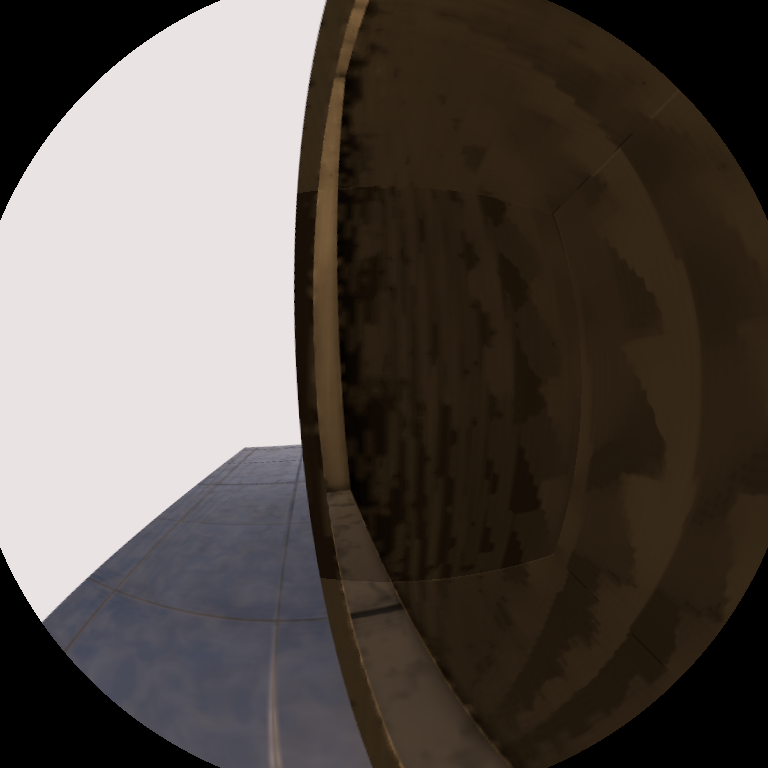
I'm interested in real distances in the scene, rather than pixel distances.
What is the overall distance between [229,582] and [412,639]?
0.273 m

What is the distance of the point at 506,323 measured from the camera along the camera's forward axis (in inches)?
3.36

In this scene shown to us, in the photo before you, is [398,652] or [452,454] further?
[398,652]

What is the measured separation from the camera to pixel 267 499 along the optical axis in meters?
0.579

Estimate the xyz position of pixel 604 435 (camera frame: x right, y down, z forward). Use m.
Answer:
(0.059, 0.014, 0.048)

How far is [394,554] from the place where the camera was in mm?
258

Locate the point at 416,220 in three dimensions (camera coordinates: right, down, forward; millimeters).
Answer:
(23, -114, 149)

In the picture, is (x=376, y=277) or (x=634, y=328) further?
(x=376, y=277)

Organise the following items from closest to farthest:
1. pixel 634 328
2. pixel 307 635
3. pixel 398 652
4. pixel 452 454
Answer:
pixel 634 328, pixel 452 454, pixel 398 652, pixel 307 635

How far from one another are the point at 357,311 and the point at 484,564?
364mm

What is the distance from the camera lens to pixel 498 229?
7.9 centimetres

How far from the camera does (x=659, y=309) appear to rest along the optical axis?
30 mm

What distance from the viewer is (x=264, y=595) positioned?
232 mm

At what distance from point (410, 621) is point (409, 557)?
10.8 cm

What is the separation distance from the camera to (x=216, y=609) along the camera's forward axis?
0.179m

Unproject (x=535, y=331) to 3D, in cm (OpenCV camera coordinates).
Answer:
(5.0, -1.7, 7.2)

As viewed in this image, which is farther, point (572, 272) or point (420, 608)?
point (420, 608)

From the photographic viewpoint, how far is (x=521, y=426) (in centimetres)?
8.1

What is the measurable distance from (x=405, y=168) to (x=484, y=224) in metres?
0.131

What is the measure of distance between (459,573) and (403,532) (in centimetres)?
11.1

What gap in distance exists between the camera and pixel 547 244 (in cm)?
5.9

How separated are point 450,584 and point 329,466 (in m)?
0.567

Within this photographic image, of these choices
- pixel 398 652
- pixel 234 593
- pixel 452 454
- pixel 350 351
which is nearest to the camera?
pixel 452 454
